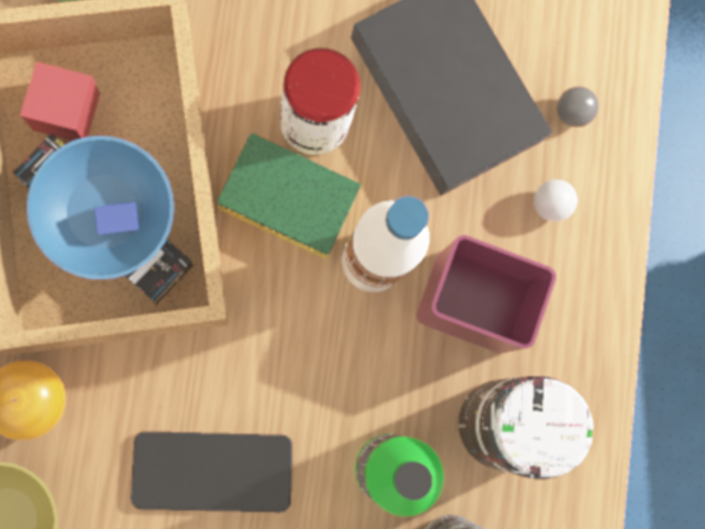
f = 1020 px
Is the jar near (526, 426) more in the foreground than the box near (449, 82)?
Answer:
yes
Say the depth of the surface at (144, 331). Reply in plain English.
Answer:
It's roughly 88.3 cm from the lens.
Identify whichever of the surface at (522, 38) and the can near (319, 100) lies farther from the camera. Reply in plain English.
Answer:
I'd go with the surface at (522, 38).
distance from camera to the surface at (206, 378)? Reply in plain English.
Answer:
It's about 94.2 cm away.
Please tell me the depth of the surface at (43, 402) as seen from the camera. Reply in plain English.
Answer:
86.8 cm or so.
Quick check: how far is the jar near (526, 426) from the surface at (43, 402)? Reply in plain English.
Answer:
I get 40.8 cm.
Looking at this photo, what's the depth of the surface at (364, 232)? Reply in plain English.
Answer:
Estimated at 81.7 cm.
